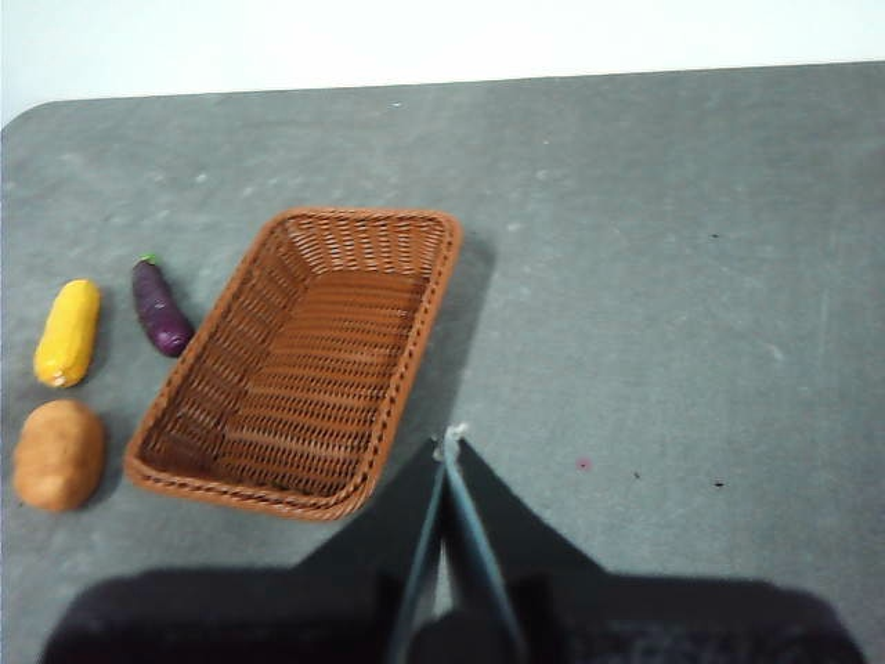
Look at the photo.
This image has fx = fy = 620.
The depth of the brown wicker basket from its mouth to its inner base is 2.2 in.
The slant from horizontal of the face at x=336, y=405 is 1 deg.
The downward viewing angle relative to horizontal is 50 deg.
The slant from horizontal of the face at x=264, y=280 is 73 deg.
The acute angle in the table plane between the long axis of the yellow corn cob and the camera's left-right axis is 85 deg.
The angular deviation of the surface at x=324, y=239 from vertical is 15 deg.
